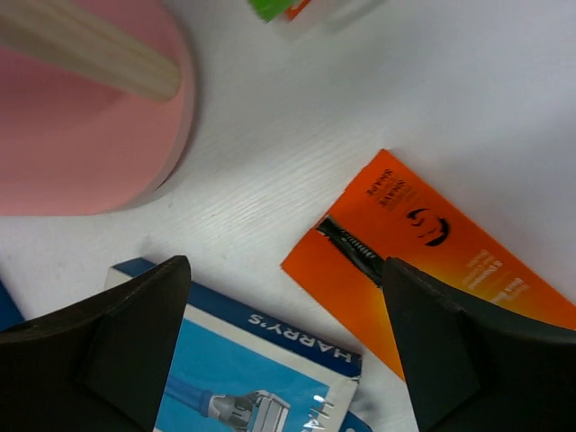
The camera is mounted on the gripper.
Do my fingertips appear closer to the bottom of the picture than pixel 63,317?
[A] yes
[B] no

[B] no

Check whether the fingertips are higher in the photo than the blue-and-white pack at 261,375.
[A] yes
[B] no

[A] yes

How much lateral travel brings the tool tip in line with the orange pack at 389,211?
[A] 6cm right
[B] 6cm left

[A] 6cm right

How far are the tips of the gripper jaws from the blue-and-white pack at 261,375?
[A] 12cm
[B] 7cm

[A] 12cm

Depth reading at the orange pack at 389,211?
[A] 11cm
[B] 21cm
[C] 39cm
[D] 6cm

[B] 21cm

